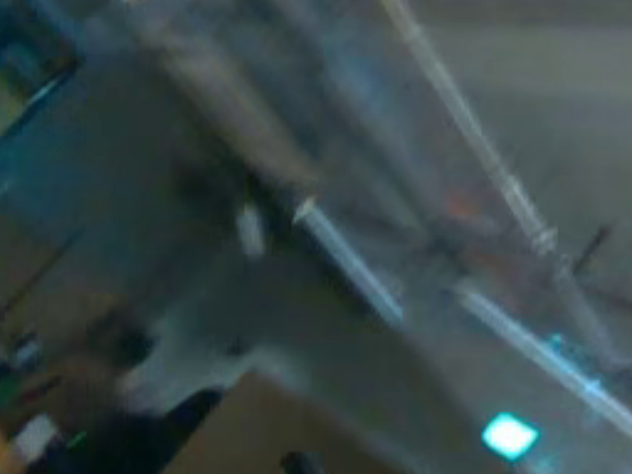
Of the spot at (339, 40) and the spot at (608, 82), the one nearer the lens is the spot at (608, 82).
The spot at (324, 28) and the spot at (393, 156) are 0.63 m apart.
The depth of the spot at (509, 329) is 3.72 m.
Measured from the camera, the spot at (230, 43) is 3.14 m away.
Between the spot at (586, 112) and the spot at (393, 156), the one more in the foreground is the spot at (586, 112).
